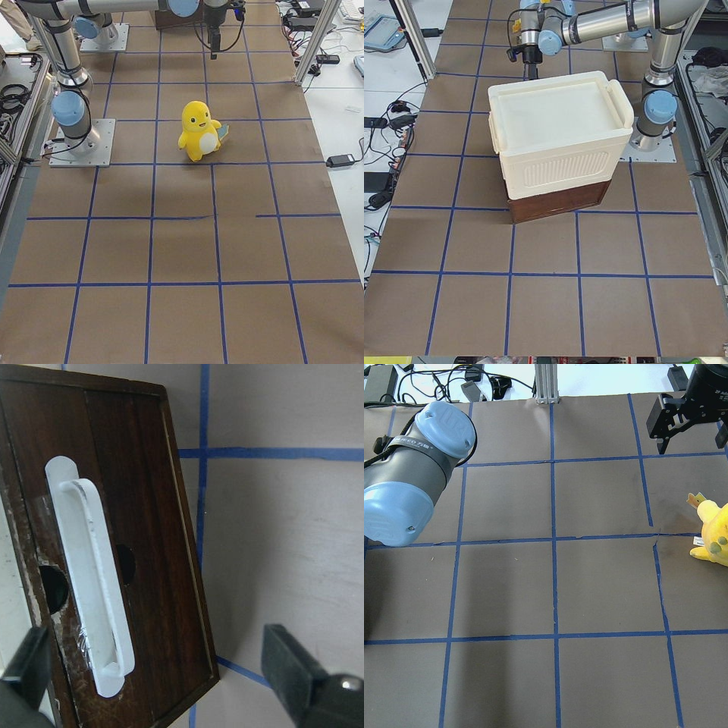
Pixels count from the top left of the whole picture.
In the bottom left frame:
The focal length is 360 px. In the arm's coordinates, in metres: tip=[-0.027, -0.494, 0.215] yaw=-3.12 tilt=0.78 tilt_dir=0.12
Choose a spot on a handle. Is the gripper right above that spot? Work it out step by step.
Handle: pixel (89, 591)
Going straight down, the gripper lands at: (323, 539)
Offset right in the picture ≈ -0.118 m
Offset up in the picture ≈ -0.032 m
Picture right, in the arm's axes = (cos(yaw), sin(yaw)) = (cos(-3.12), sin(-3.12)) = (-1.000, -0.022)
Picture up, in the arm's axes = (-sin(yaw), cos(yaw)) = (0.022, -1.000)
Move = offset right · picture right + offset up · picture up = -0.118 · (-1.000, -0.022) + (-0.032) · (0.022, -1.000) = (0.117, 0.035) m
Goal = tip + move = (-0.027, -0.494) + (0.117, 0.035) = (0.090, -0.459) m
Distance to move = √(0.117² + 0.035²) = 0.122 m
Lined up (within 0.02 m)? 0.122 ≥ 0.02, so no
